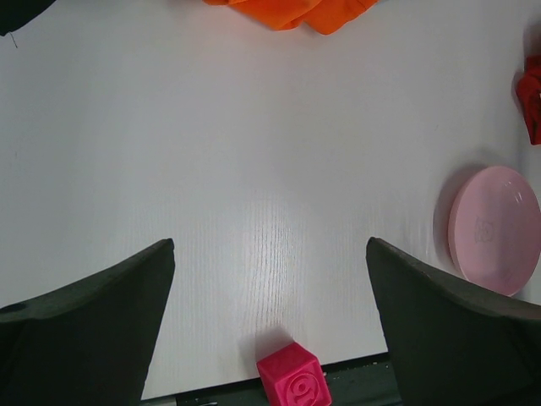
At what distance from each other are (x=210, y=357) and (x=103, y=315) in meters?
0.294

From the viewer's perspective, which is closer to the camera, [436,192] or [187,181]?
[187,181]

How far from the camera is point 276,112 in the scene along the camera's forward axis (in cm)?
37.9

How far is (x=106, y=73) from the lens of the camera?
31.2cm

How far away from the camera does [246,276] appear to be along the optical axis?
1.197 ft

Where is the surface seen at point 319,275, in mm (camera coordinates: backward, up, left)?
(-401, -84, -55)

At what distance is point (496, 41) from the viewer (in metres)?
0.529

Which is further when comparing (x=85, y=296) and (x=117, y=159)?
(x=117, y=159)

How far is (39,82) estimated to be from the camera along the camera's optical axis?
0.954ft

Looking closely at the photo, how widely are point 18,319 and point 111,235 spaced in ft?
0.888

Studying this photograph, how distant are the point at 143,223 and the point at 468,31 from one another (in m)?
0.547

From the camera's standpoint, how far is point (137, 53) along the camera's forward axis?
1.057 feet

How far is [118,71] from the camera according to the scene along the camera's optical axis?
12.42 inches

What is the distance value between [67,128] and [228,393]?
31.4 cm

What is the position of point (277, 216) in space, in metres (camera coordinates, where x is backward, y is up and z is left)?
(-0.379, -0.013, -0.005)

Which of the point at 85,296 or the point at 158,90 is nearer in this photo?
the point at 85,296

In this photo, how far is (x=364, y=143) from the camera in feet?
1.399
